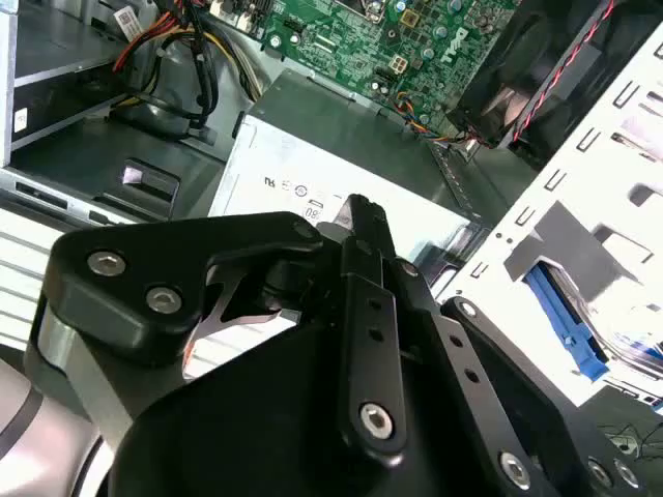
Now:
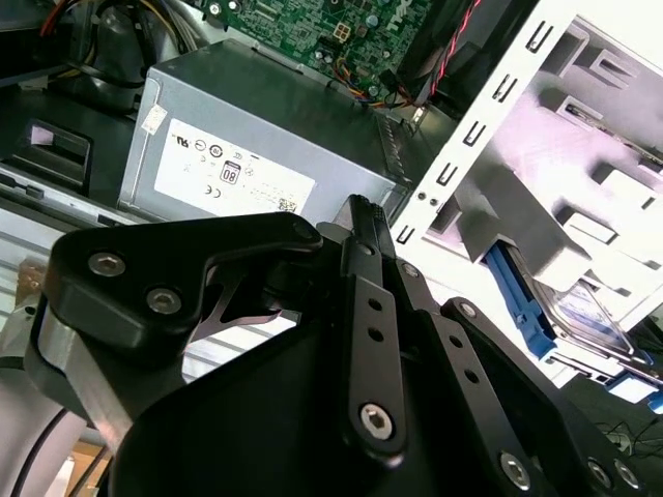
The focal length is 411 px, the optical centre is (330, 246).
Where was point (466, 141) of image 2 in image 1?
[547, 186]
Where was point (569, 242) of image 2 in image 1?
[623, 271]
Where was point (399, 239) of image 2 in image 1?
[473, 274]
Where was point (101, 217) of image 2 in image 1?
hidden
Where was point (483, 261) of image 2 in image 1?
[524, 281]
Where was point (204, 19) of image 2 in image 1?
[262, 50]
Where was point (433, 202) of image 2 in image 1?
[509, 241]
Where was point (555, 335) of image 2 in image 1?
[607, 359]
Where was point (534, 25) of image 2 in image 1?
[621, 84]
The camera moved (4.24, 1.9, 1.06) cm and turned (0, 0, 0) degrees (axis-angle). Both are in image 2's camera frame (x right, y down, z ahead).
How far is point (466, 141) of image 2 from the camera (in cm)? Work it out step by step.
Match in image 1: (547, 186)
Lens distortion: small
With the camera's turn undone = (547, 186) rotated by (0, 0, 0) degrees = (547, 186)
Shift in x = 547 - 466 = 81 px
Pixels from centre = 547 - 330 = 217 px
Depth = (focal length * move right - pixels from centre * move ahead) / shift = (411 * 4.24 - 217 * 1.06) / 81 = (1742.64 - 230.02) / 81 = 1512.62 / 81 = 18.7 cm
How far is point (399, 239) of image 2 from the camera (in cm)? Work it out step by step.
Match in image 1: (473, 274)
Lens distortion: small
With the camera's turn undone = (473, 274) rotated by (0, 0, 0) degrees = (473, 274)
Shift in x = 473 - 399 = 74 px
Pixels from centre = 473 - 330 = 143 px
Depth = (focal length * move right - pixels from centre * move ahead) / shift = (411 * 4.24 - 143 * 1.06) / 74 = (1742.64 - 151.58) / 74 = 1591.06 / 74 = 21.5 cm
